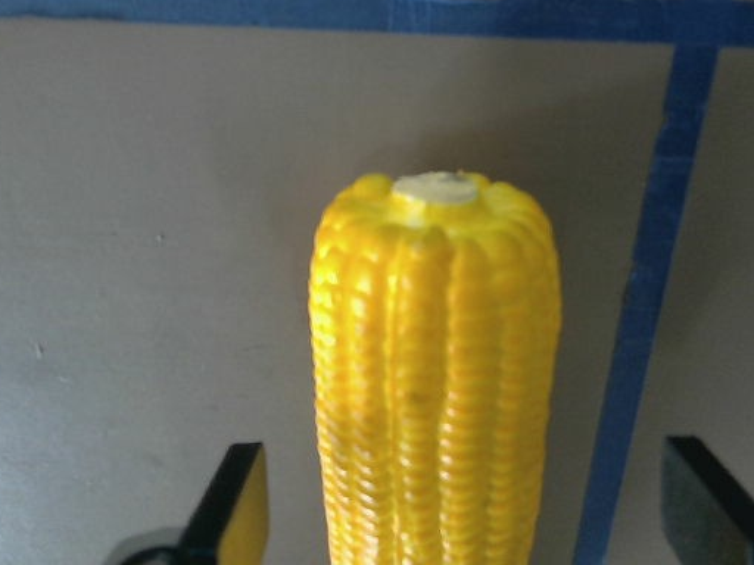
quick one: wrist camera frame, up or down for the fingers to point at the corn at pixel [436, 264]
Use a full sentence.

Aiming the end effector at the corn requires, in the camera image, a move up.

